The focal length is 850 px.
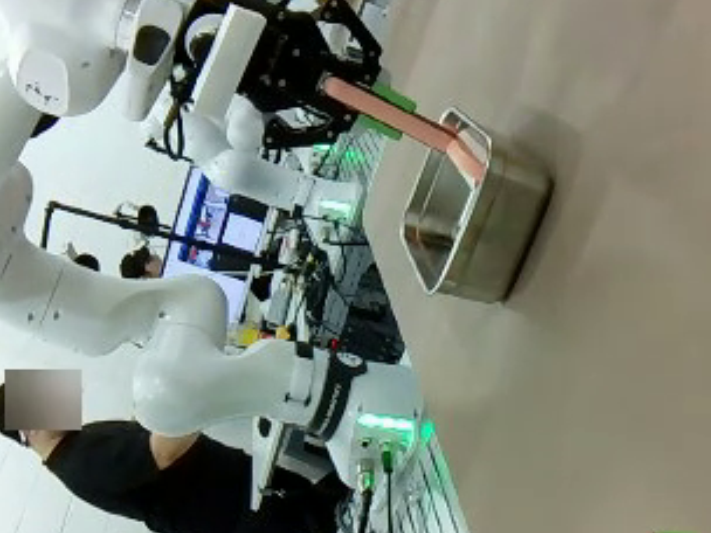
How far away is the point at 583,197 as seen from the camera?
551mm

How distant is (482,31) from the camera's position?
0.92m

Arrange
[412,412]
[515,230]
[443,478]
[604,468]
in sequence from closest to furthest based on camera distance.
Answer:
[604,468] → [515,230] → [443,478] → [412,412]

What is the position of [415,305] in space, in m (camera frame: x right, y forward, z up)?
(0.060, 0.850, -0.039)

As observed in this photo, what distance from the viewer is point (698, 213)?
408mm

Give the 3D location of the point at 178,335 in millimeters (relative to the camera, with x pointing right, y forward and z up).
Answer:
(-231, 1086, -88)

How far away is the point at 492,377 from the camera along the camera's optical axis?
1.997ft

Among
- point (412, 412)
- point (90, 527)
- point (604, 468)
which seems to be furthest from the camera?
point (90, 527)

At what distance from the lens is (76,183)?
15.053 feet

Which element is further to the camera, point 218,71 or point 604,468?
point 218,71

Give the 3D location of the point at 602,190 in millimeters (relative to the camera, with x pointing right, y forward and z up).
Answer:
(157, 524, 50)

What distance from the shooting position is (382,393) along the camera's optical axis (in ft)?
3.77

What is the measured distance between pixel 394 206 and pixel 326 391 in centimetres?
26.7

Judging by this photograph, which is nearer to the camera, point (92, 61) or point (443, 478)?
point (92, 61)

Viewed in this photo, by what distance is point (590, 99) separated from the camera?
58.5cm

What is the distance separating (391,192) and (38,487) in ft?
11.65

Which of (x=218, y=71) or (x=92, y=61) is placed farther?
(x=92, y=61)

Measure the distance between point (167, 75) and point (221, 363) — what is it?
0.57 m

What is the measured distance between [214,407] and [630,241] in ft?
2.44

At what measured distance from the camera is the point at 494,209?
589mm

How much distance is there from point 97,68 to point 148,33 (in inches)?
3.32

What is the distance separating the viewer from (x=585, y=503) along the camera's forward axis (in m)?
0.43

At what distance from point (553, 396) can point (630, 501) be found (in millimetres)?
122
